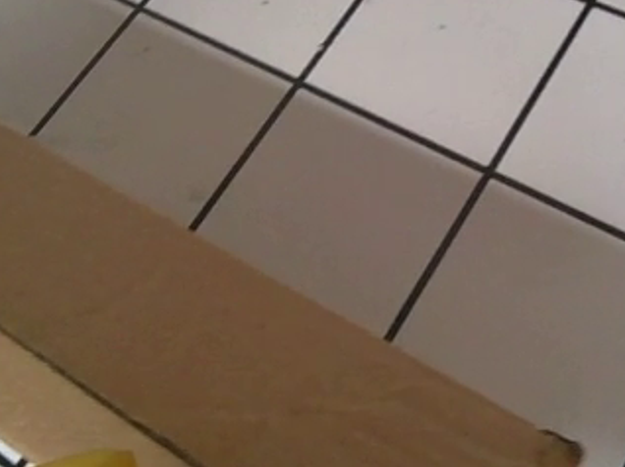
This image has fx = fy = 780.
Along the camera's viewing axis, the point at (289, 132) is 35.2 cm out.
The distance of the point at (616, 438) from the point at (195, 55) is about 25.4 cm.
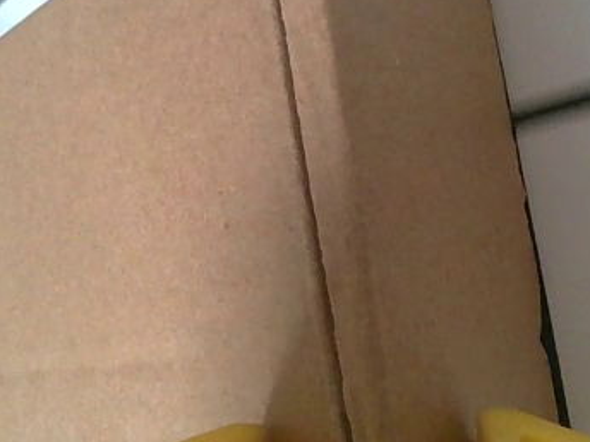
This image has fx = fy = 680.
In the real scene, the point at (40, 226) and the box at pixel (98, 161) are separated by 2.5 cm, point to point.
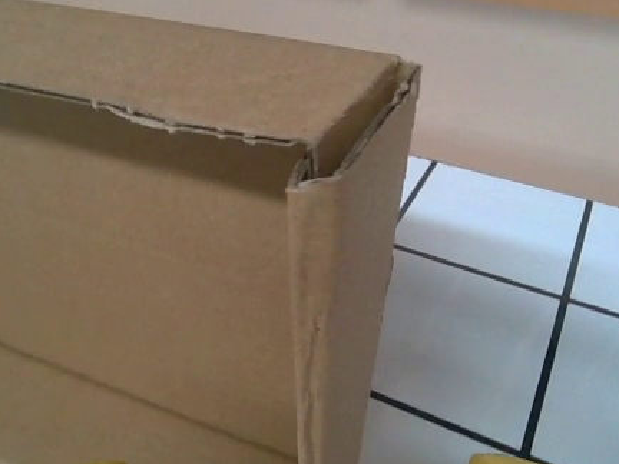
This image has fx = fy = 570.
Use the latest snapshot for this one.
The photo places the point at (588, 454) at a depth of 22.2 cm.
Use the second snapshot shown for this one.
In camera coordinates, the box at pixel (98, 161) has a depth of 12.0 cm.
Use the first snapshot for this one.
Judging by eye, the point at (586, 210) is 30.8 cm from the camera.
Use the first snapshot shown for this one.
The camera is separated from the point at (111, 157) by 36.7 cm.
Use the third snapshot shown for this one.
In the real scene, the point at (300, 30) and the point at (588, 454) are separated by 31.4 cm, point to point.
